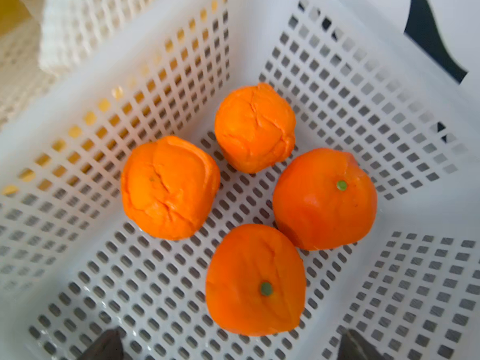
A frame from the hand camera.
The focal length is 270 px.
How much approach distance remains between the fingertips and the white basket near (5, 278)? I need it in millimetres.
65
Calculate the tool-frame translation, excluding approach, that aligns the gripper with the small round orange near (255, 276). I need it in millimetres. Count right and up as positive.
(12, -36)
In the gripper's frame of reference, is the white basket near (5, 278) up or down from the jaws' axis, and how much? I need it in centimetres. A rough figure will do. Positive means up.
-4
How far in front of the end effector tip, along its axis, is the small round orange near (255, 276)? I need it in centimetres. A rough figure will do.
7
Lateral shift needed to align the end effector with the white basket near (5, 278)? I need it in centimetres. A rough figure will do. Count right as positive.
-15
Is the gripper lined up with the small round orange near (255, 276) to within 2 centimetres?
no
